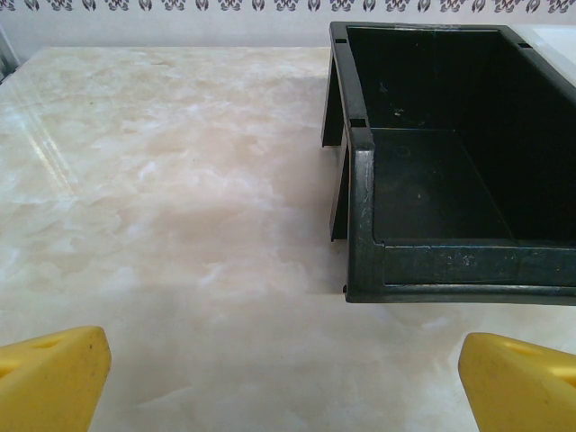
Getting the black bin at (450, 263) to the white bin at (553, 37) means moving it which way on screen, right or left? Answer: right
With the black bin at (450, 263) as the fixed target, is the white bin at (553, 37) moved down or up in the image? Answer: down
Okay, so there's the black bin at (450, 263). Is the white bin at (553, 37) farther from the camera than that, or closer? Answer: farther
